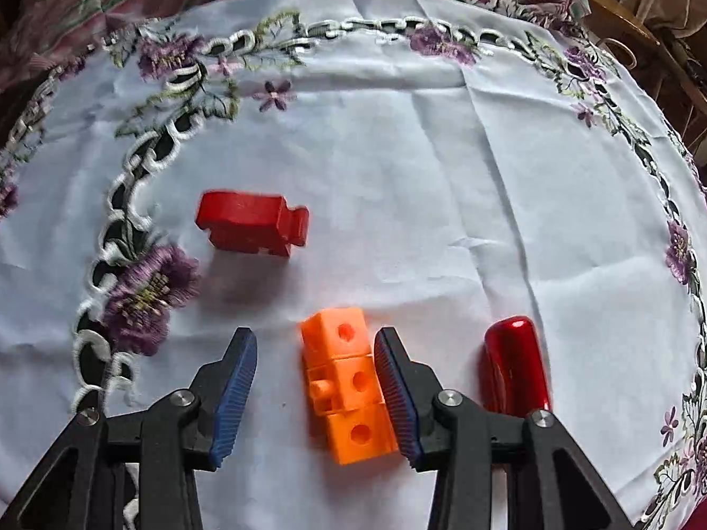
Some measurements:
If I poke the large purple embroidered flower at (161, 281) on its left side, will it slide toward the centre of the photo?
Answer: yes
To tow the large purple embroidered flower at (161, 281) further from the centre of the photo, which side of it should the rope be tied to, left or right?
Answer: left
